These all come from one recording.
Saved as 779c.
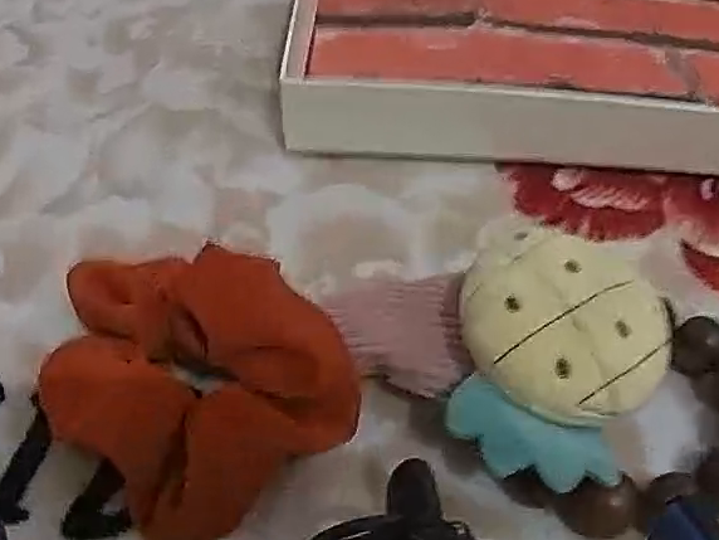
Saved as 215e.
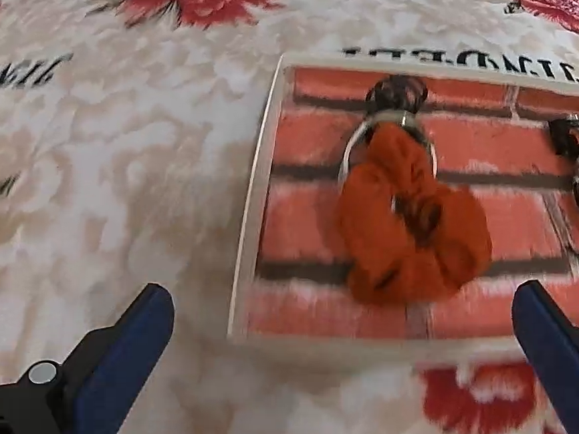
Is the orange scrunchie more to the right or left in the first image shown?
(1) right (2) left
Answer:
2
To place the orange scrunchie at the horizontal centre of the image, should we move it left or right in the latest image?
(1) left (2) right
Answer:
1
